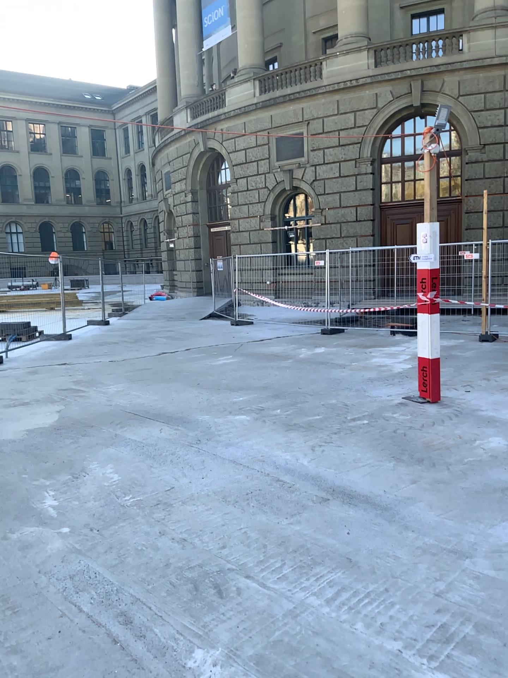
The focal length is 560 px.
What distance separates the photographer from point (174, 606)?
8.66 ft

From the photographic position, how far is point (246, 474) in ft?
14.1

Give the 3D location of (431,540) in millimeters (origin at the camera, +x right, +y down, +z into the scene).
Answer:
(1023, 1195, 3225)

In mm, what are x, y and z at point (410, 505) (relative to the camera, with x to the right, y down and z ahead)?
(1029, 1139, 3680)

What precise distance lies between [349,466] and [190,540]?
1.60 metres

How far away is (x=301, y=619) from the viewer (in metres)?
2.53

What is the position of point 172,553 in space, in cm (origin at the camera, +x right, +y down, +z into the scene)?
(-45, 123, 313)

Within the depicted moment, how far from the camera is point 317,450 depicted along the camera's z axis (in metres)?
4.78

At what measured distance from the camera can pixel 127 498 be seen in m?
3.88

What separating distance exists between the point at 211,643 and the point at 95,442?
9.47 feet

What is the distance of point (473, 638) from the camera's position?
2391mm

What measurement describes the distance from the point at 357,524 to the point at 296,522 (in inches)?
14.6

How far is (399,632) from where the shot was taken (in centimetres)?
243

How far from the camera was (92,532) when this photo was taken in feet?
11.1

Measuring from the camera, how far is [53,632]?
8.09 feet
